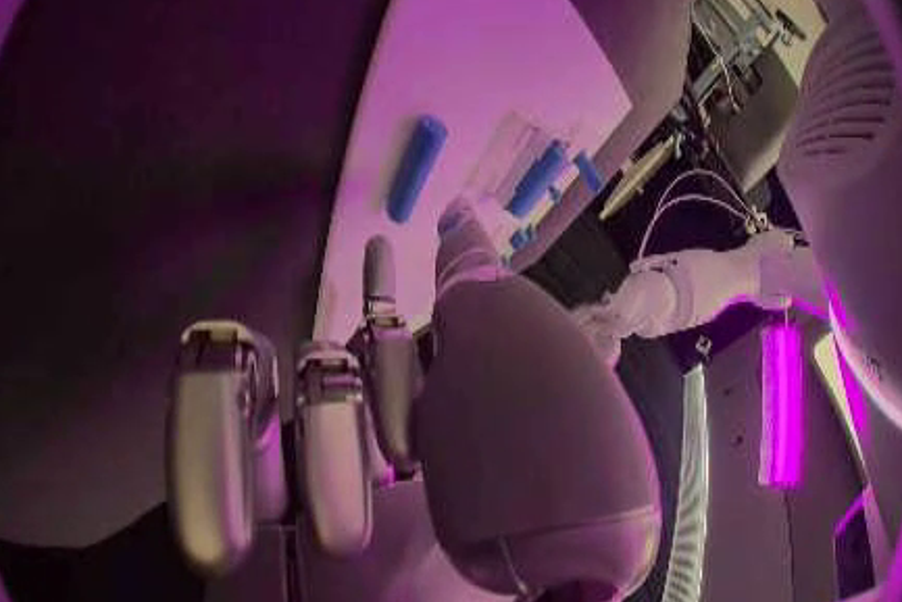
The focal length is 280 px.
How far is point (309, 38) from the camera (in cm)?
6.7
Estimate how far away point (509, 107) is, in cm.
15.5
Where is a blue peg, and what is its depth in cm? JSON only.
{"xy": [417, 165], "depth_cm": 12.5}
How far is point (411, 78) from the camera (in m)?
0.100
